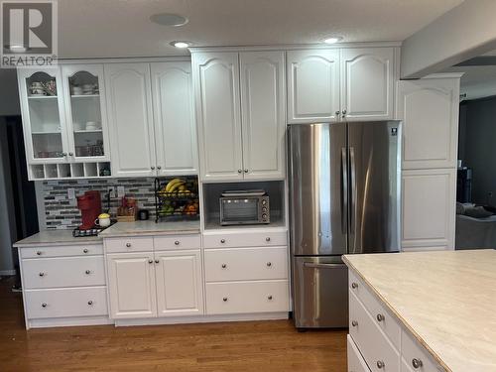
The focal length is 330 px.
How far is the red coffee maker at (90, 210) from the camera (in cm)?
325.8
